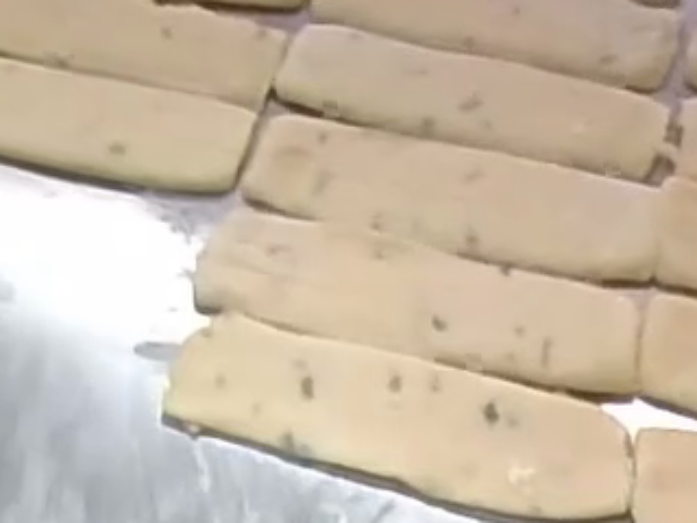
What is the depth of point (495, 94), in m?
0.611
